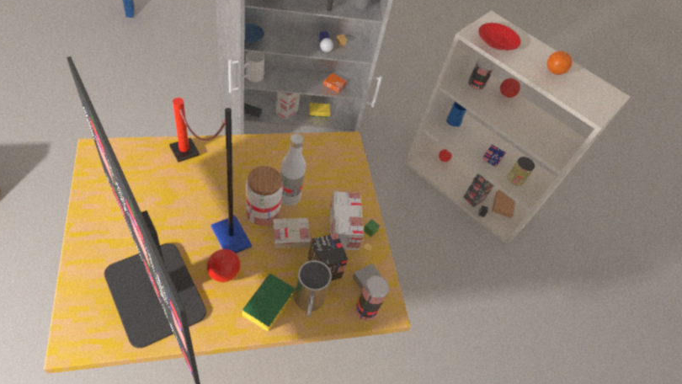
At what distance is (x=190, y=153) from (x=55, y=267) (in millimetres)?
933

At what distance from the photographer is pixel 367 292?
111.5cm

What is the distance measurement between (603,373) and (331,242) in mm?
1454

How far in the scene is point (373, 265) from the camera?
50.13 inches

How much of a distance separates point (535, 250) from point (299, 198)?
1402mm

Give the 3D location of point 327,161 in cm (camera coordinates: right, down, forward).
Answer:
(-3.8, -8.8, 148.5)

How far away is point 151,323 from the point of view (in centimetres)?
112.0

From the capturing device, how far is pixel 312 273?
47.28 inches

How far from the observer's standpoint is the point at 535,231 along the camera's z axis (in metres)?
2.399

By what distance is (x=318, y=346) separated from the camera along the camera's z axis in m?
1.915

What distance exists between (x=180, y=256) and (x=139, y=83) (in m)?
1.627

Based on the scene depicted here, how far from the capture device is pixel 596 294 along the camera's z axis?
2244 millimetres

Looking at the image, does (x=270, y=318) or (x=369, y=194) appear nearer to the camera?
(x=270, y=318)

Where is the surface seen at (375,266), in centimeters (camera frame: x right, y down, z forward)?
(8.6, 18.8, 130.4)

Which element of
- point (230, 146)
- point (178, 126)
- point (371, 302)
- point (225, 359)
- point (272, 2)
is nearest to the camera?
point (230, 146)

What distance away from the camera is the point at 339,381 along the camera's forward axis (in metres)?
1.850

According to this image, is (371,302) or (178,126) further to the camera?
(178,126)

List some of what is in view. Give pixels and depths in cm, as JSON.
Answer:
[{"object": "cube", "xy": [371, 228], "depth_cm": 133.6}, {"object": "box", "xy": [291, 232], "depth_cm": 129.2}, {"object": "bottle", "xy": [293, 172], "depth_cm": 126.1}, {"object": "monitor", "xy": [131, 270], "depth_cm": 118.5}]
